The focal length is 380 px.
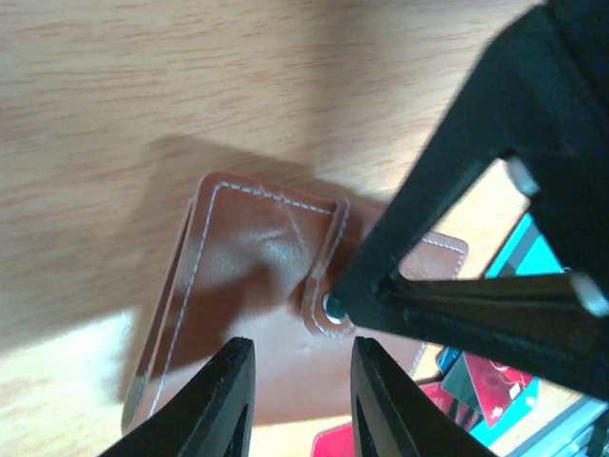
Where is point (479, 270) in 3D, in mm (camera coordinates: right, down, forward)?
(82, 20, 176)

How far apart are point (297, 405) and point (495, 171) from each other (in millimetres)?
122

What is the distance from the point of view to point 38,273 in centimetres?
8.8

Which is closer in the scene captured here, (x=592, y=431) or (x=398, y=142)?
(x=398, y=142)

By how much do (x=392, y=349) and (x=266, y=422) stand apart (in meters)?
0.054

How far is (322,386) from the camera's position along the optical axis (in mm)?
128

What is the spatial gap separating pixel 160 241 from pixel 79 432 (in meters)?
0.062

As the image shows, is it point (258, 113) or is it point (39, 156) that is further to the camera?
point (258, 113)

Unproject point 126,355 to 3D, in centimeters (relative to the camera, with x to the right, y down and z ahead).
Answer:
(-5.1, 3.6, 10.6)

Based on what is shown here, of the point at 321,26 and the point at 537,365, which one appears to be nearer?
the point at 537,365

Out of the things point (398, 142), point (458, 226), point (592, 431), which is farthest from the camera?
point (592, 431)

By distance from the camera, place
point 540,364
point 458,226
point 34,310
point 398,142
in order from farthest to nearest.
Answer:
point 458,226, point 398,142, point 34,310, point 540,364

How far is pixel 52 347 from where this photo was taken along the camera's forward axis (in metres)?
0.096

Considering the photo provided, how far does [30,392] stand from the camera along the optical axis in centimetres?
9.7

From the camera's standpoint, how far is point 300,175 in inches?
4.46

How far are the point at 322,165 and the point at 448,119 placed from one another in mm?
57

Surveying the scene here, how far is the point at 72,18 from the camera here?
7.6 centimetres

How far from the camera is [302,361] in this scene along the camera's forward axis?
0.121 meters

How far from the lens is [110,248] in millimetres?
94

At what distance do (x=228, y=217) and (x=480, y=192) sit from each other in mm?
111

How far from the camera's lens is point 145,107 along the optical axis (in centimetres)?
8.7

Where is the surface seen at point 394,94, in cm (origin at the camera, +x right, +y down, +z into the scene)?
(2.9, -4.3, 12.0)

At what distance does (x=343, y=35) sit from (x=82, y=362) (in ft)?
0.381
